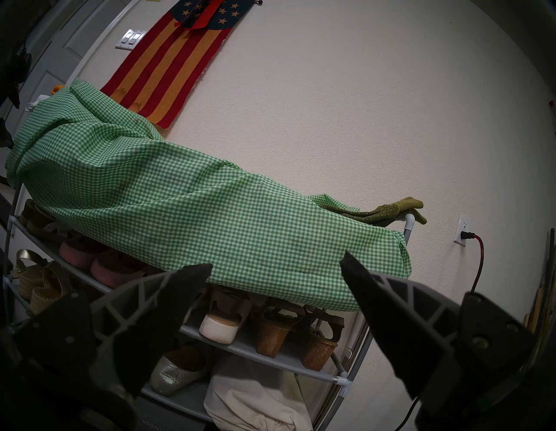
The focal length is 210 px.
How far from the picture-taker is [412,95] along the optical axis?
765 mm

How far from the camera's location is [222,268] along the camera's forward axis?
0.314 metres

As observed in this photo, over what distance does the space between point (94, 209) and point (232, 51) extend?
76.2cm

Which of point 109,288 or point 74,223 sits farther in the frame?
point 109,288

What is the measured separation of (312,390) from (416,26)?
162.8 centimetres

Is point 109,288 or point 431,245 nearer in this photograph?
point 109,288

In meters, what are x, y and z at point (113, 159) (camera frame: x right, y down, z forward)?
(-0.237, -0.076, 0.283)

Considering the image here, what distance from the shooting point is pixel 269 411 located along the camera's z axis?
1.097 feet

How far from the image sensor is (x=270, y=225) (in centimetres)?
32.8

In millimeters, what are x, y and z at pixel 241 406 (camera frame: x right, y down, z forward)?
(-62, 367, 339)

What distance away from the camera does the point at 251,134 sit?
0.707 meters

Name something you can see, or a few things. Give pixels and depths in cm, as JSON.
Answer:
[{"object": "gloves", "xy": [379, 213], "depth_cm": 38.3}]

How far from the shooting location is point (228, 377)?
0.400 meters

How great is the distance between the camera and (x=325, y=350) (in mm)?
375

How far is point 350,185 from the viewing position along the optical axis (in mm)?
708

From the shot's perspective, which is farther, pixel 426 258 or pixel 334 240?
pixel 426 258

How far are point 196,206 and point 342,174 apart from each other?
0.540m

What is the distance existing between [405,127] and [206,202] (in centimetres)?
79.7
